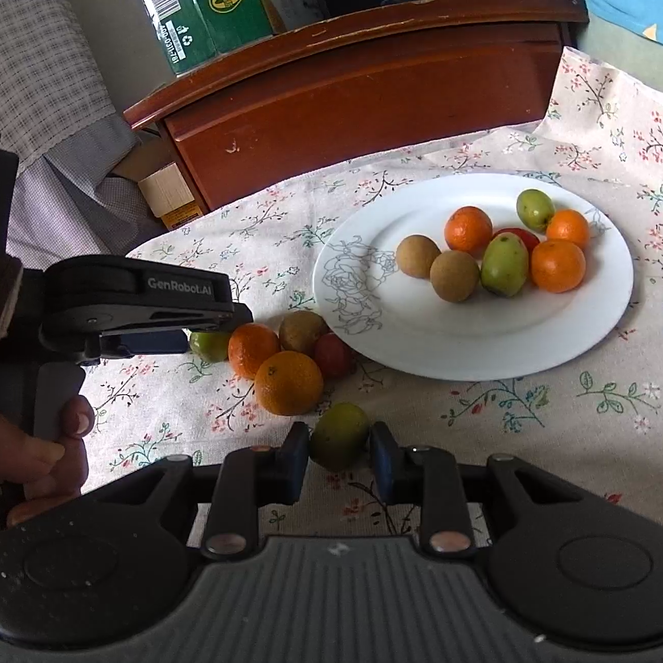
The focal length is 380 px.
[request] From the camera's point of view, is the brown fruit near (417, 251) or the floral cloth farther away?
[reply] Ranking the floral cloth and the brown fruit near (417, 251) by depth, the farther comes out as the brown fruit.
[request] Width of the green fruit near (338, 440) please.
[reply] The real width of the green fruit near (338, 440) is roughly 0.021 meters.
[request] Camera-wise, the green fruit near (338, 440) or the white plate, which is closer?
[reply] In the depth comparison of the green fruit near (338, 440) and the white plate, the closer one is the green fruit.
